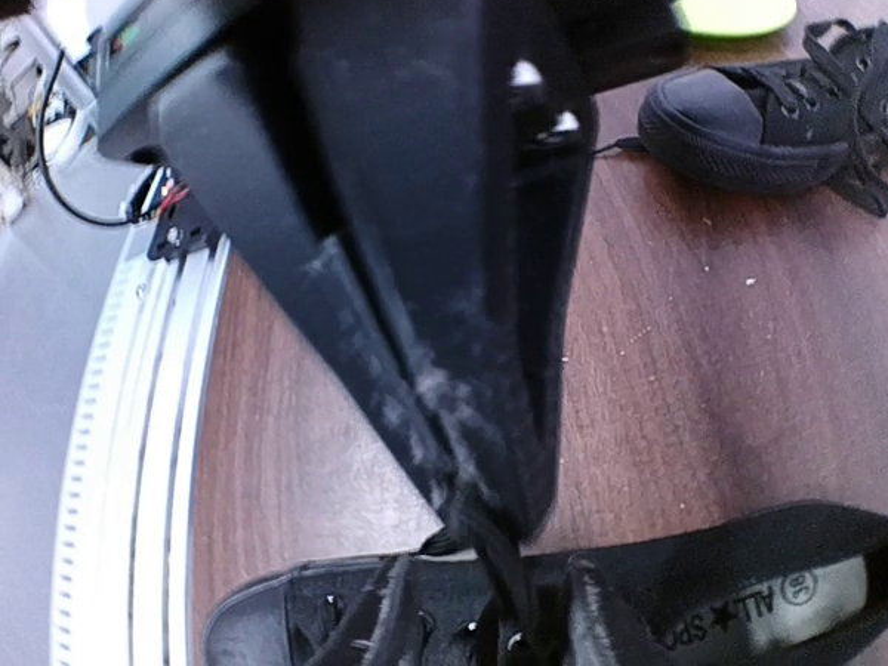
To get the tool pointing straight at the black shoe at x=801, y=125, which way do I go and by how much?
A) right by 149 millimetres and up by 88 millimetres B) left by 149 millimetres and up by 88 millimetres C) right by 149 millimetres and down by 88 millimetres D) left by 149 millimetres and down by 88 millimetres
A) right by 149 millimetres and up by 88 millimetres
Estimate the camera's range to the black shoe at x=801, y=125.
A) 108 millimetres B) 193 millimetres
B) 193 millimetres
